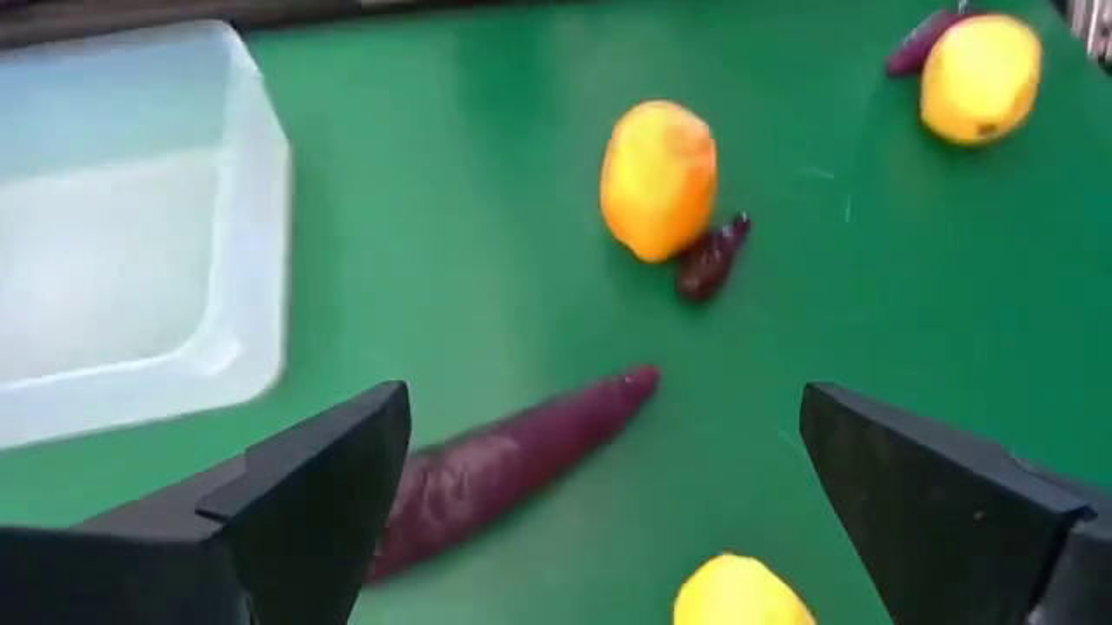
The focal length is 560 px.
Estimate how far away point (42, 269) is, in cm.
30.5
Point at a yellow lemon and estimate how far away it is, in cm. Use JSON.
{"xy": [735, 592], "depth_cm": 18.2}
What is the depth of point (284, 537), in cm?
6.7
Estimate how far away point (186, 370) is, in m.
0.221
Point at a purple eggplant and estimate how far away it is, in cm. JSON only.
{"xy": [476, 474], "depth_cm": 20.7}
